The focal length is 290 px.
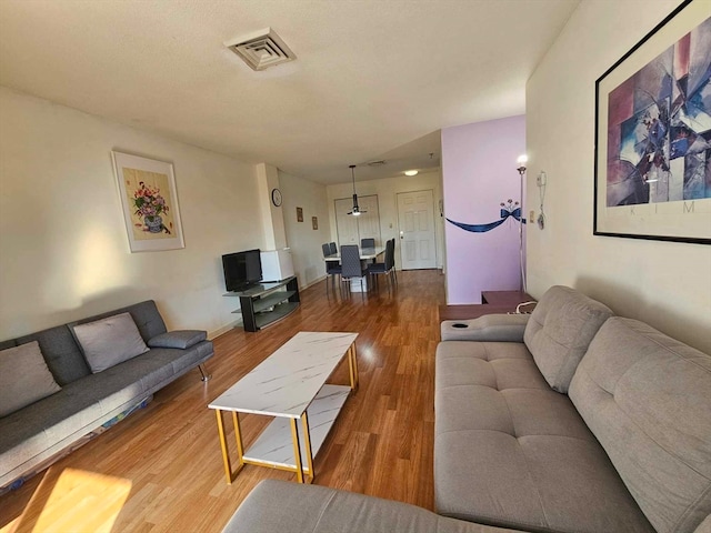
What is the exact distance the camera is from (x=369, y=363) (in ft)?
8.66

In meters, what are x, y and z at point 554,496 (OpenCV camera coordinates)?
(0.54, 0.63, 0.80)

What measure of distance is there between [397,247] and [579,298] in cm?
610

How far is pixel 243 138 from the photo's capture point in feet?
11.3

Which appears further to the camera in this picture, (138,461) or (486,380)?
(138,461)

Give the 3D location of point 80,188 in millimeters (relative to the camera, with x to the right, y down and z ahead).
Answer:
(-2247, -640, 2396)

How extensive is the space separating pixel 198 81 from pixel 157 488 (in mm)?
2528

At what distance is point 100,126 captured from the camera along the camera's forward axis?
2574 mm

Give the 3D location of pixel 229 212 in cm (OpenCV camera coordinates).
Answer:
(-179, -76, 415)

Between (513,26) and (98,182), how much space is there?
3347 mm

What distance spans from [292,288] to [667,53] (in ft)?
15.3

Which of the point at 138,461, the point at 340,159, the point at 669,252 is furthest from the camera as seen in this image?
the point at 340,159

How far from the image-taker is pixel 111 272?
2.60 m

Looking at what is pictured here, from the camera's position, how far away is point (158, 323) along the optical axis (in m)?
2.67

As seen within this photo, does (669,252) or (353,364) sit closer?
(669,252)

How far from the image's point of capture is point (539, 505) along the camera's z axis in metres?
0.79

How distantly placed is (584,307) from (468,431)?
0.76m

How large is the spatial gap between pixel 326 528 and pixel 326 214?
721 centimetres

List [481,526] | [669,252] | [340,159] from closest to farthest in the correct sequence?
[481,526]
[669,252]
[340,159]

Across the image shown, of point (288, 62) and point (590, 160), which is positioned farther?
point (288, 62)

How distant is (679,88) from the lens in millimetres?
1001

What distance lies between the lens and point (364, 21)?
1637mm

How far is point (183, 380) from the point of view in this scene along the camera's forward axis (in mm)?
2619
